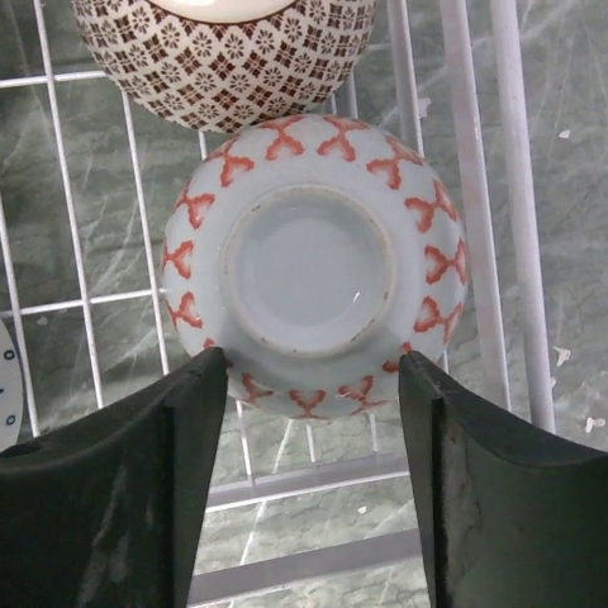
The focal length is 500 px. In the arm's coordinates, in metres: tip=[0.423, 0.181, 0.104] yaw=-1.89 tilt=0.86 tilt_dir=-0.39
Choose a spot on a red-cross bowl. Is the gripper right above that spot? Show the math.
Red-cross bowl: pixel (310, 266)
Where the gripper would land: (321, 356)
Error right in the picture: about -0.003 m
Error up in the picture: about 0.028 m
Picture right, in the arm's axes = (cos(yaw), sin(yaw)) = (cos(-1.89), sin(-1.89)) = (-0.314, -0.949)
Picture up, in the arm's axes = (-sin(yaw), cos(yaw)) = (0.949, -0.314)
Move = error right * picture right + error up * picture up = -0.003 * (-0.314, -0.949) + 0.028 * (0.949, -0.314) = (0.028, -0.006) m
Goal = tip + move = (0.423, 0.181) + (0.028, -0.006) = (0.451, 0.175) m
Distance to move = sqrt(0.028^2 + (-0.006)^2) = 0.029 m
Lined up (within 0.02 m)? 0.029 >= 0.02, so no
